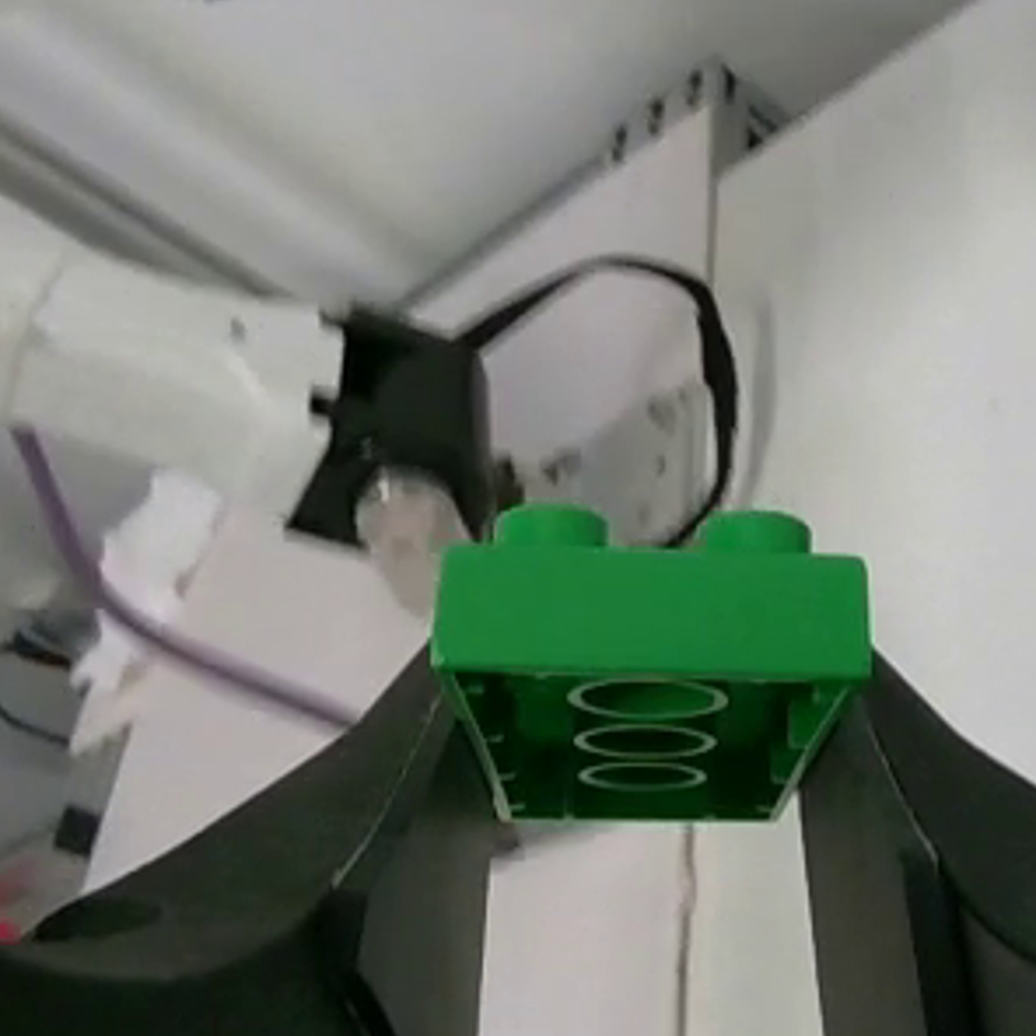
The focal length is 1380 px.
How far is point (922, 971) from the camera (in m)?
0.082
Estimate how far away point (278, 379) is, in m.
0.460
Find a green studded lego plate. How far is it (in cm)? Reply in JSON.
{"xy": [624, 736], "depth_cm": 12.5}
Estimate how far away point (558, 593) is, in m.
0.103
